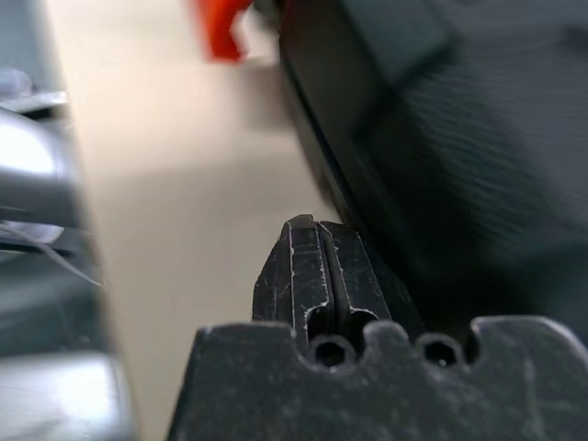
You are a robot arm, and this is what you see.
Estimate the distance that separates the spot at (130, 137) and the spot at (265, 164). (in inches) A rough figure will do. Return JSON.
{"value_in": 2}

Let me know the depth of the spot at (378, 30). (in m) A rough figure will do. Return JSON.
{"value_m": 0.07}

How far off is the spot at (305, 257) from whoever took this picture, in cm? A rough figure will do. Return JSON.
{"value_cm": 7}

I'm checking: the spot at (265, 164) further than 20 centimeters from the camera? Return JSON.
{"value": false}

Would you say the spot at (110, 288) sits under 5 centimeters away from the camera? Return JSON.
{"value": false}

